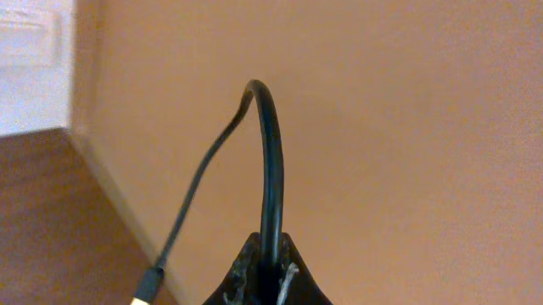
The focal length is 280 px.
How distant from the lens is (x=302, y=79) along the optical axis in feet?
0.744

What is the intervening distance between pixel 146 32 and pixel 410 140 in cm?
32.1

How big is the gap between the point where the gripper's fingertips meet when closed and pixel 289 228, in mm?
169

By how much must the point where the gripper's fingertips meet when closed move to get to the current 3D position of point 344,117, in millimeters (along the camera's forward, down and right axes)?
(116, -61, 58)

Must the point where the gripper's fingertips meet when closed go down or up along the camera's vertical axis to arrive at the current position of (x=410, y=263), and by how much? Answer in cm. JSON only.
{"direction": "down", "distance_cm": 4.8}

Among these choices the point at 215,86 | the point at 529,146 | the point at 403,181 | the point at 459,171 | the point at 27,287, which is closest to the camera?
the point at 529,146

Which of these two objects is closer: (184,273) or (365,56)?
(365,56)

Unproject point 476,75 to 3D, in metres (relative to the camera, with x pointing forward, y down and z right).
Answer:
(0.160, -0.044, 0.121)

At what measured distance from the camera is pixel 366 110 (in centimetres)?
20.1

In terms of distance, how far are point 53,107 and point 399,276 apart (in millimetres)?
562

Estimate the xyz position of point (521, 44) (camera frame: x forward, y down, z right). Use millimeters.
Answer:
(146, -57, 135)

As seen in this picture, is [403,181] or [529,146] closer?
[529,146]

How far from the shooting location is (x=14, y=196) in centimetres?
41.0

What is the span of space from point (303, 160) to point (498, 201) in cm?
13.3

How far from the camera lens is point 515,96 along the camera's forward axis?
0.151 m

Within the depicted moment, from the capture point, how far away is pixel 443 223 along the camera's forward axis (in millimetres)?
183

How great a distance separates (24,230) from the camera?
38.8 cm

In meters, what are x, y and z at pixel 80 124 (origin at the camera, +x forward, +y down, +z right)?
(0.484, -0.047, -0.335)

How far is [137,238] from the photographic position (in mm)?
451

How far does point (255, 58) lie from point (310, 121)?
0.079m

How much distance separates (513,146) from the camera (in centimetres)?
15.5

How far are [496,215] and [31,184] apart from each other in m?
0.580

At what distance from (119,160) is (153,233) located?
12.7 centimetres

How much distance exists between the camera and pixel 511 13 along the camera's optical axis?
147mm

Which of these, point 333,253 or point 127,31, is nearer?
point 333,253

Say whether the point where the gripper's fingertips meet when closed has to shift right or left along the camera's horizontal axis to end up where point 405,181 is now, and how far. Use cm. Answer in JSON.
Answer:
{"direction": "right", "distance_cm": 9.6}

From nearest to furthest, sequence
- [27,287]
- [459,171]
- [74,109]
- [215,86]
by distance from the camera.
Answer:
[459,171], [215,86], [27,287], [74,109]
